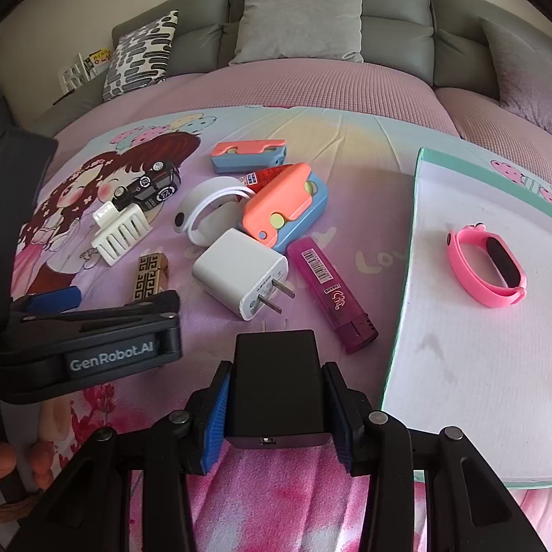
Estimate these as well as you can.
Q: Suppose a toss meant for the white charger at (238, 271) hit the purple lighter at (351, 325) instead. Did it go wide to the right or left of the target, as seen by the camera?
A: right
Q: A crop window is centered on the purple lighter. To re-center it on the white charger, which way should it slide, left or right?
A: left
